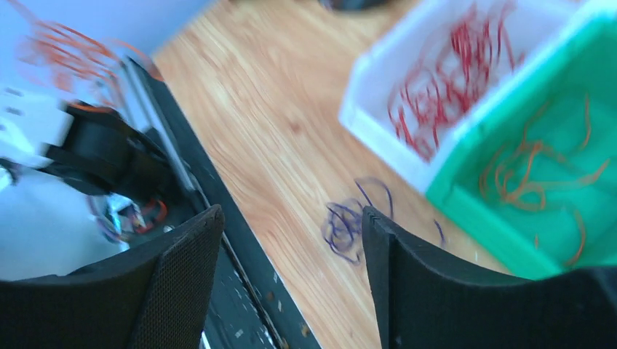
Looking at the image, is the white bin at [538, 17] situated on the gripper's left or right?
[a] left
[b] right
[b] right
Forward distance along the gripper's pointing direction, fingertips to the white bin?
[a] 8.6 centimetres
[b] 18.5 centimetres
[b] 18.5 centimetres
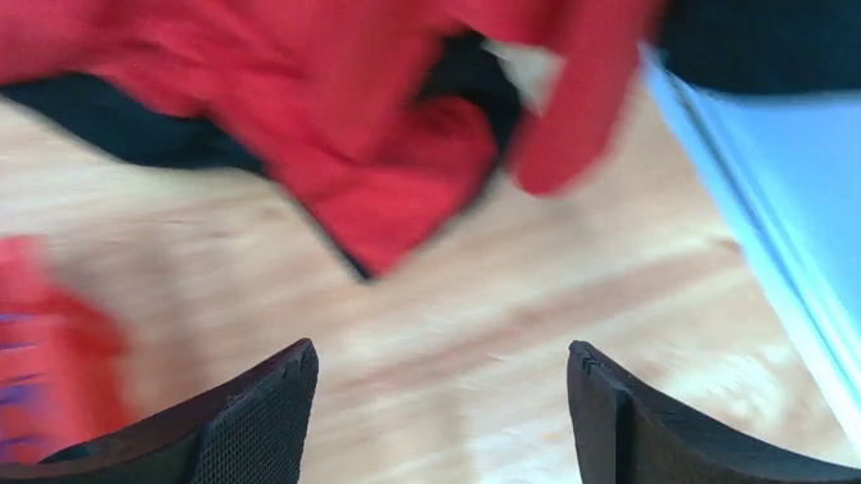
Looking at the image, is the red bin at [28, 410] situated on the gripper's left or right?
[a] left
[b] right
[a] left
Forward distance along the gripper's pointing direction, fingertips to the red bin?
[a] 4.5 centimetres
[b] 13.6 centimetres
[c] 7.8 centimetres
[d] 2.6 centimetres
[a] 4.5 centimetres
